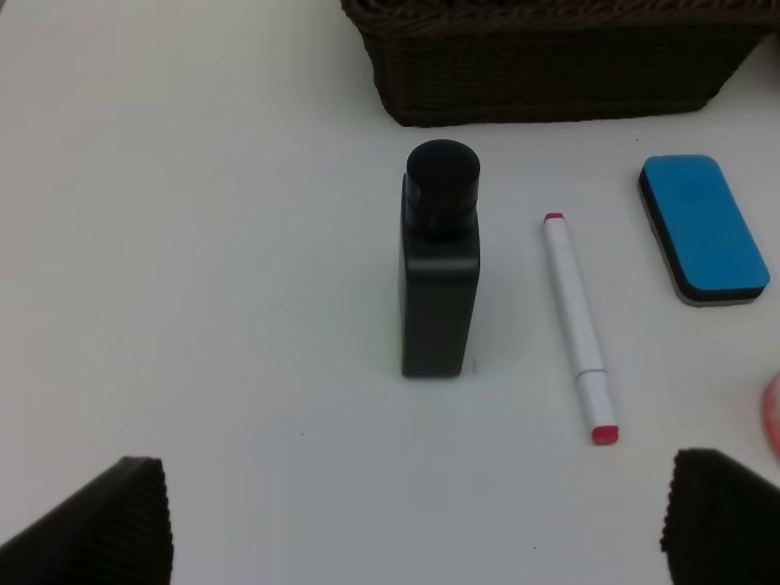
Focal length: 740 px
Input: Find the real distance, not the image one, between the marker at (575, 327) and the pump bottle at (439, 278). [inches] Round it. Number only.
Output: 5
